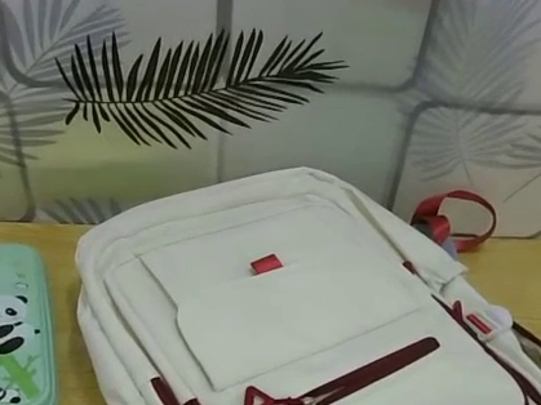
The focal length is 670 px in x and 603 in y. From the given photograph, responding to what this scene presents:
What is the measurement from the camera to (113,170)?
71.3 centimetres

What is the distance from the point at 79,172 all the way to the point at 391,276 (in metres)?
0.348

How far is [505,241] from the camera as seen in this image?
0.785m

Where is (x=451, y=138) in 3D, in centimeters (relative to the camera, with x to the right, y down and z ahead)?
(18.6, -7.3, 68.2)

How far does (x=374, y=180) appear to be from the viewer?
28.89 inches

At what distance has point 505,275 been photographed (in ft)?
2.459

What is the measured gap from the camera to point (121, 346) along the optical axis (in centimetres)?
52.0

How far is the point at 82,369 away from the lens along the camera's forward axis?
58.4 centimetres

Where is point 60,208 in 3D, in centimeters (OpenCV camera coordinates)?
(-23.3, 0.7, 74.3)

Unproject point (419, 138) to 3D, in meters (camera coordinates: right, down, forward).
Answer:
(0.156, -0.074, 0.694)

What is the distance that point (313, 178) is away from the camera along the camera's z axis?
71.4 cm

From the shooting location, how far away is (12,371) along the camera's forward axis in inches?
20.69

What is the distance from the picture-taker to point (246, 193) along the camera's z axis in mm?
688
